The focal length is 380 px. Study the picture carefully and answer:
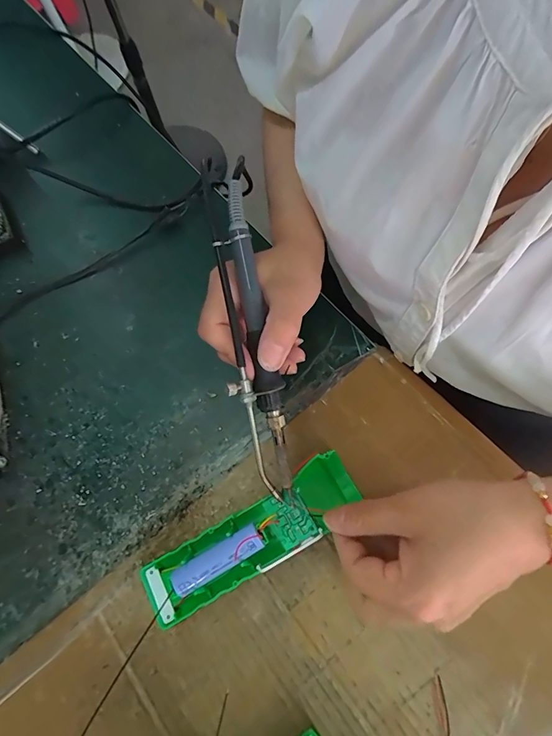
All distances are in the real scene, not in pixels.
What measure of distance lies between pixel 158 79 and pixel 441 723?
3.965 ft

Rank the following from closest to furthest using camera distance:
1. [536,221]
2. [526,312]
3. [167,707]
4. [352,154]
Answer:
1. [536,221]
2. [526,312]
3. [352,154]
4. [167,707]

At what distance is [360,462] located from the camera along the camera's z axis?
11.55 inches

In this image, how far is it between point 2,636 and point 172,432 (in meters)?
0.18

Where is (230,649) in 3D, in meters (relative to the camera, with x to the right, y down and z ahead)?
(-0.031, 0.192, 0.262)

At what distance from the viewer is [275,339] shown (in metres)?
0.23

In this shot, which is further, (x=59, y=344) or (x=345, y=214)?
(x=59, y=344)

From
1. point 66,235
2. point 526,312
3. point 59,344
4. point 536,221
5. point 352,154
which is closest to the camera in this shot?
point 536,221

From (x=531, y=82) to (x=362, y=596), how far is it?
0.27 meters

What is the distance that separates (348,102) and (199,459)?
0.26 m

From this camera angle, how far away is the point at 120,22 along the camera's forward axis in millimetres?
758

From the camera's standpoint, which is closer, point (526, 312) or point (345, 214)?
point (526, 312)

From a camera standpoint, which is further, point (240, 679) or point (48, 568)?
point (48, 568)

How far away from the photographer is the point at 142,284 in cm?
37.6

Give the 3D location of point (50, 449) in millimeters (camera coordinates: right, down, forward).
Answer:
(-185, 67, 315)

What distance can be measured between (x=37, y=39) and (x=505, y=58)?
0.42m

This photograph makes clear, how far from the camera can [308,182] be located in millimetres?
263

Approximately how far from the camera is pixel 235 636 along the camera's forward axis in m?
0.26

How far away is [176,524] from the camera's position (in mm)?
291

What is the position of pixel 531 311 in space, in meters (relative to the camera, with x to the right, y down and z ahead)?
(0.130, -0.029, 0.196)

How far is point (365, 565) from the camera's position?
0.22 m

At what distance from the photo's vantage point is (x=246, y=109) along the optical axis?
1.14 metres
